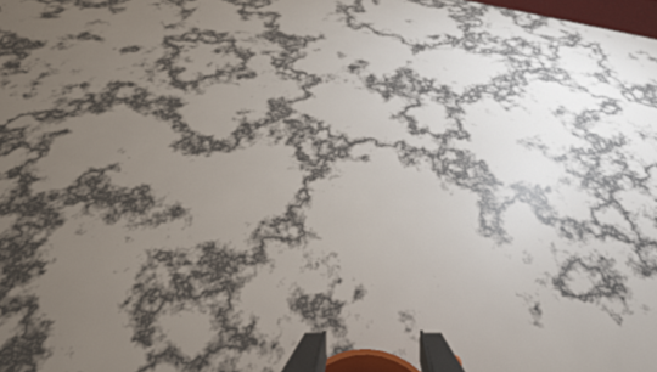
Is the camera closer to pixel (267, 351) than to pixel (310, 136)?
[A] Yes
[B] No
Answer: [A]
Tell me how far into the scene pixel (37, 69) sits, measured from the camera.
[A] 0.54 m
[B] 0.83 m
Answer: [A]
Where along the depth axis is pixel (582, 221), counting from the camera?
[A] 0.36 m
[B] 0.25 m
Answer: [A]
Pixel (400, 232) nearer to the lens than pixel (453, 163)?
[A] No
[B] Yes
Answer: [B]
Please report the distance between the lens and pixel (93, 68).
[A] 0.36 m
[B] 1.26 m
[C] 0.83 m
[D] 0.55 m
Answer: [D]
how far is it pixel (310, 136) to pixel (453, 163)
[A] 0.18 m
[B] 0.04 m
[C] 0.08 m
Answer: [A]
